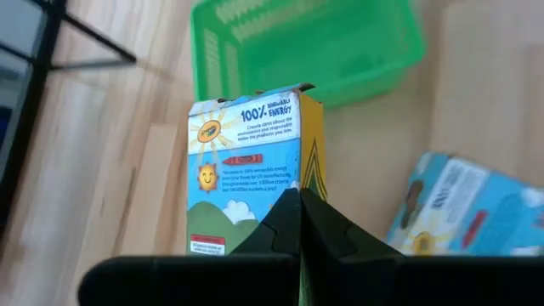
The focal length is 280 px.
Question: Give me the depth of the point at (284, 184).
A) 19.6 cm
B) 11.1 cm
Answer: B

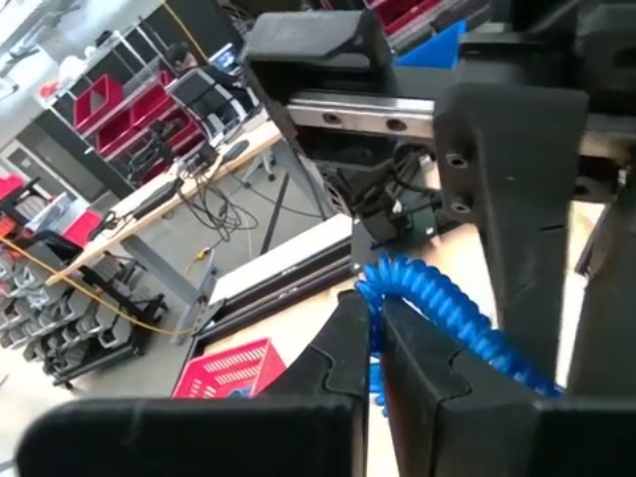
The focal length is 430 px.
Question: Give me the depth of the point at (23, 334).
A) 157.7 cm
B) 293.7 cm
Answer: B

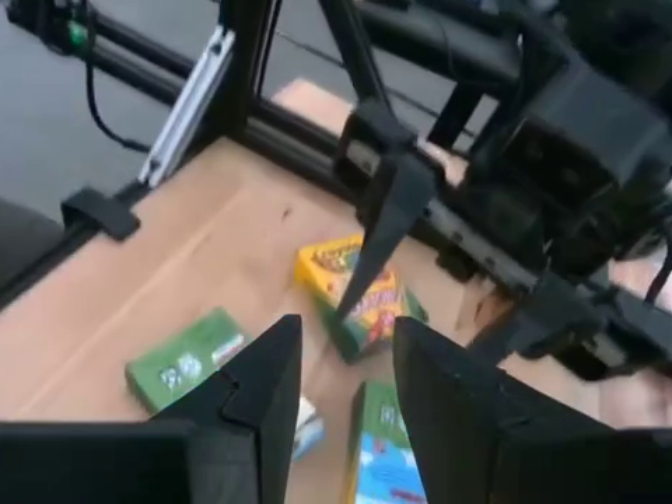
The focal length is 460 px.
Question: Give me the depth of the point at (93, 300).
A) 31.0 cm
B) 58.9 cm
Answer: A

